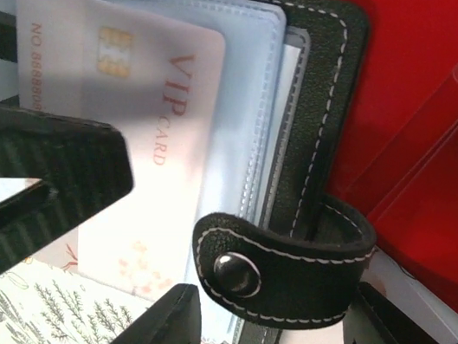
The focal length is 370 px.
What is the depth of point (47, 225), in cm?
7.1
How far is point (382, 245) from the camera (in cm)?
8.7
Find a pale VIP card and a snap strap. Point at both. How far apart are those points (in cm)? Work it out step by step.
Pale VIP card: pixel (120, 65), depth: about 9.0 cm
Snap strap: pixel (279, 279), depth: about 7.1 cm
Offset in the image plane: about 6.0 cm
Depth offset = 9.0 - 7.1 = 1.9 cm
Straight-line distance = sqrt(offset in the image plane^2 + depth offset^2) = sqrt(6.0^2 + 1.9^2) = 6.3 cm
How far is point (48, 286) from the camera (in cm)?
18.4
